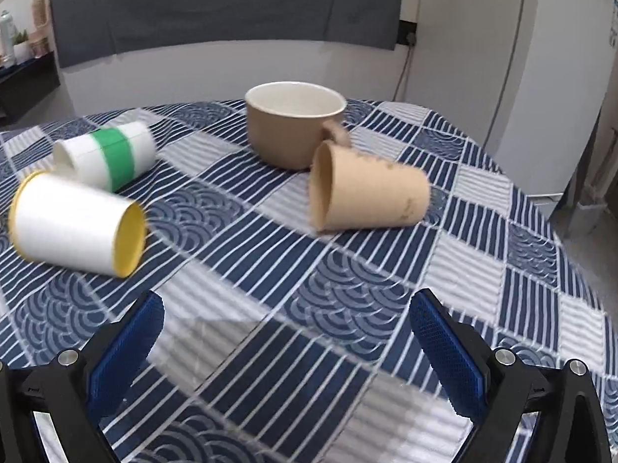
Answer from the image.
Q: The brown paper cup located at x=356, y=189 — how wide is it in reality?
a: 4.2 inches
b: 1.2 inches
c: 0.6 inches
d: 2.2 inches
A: d
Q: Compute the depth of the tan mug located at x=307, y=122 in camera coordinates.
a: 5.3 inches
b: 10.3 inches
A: b
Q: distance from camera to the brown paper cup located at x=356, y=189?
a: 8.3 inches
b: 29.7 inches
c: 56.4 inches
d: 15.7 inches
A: a
